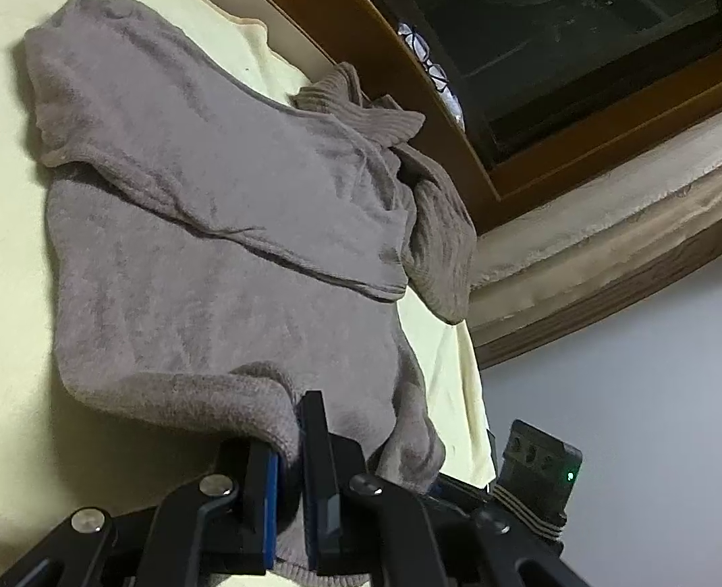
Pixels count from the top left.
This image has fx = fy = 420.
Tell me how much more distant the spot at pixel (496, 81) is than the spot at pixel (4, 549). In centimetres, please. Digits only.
72.6
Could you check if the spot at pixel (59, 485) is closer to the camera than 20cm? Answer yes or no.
Yes.
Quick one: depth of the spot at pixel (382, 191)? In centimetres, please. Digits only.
52.7
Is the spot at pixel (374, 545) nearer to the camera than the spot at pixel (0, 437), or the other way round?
spot at pixel (374, 545)
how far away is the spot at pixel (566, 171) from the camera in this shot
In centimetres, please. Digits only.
89.3
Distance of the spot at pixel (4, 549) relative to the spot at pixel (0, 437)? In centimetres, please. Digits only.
4.4
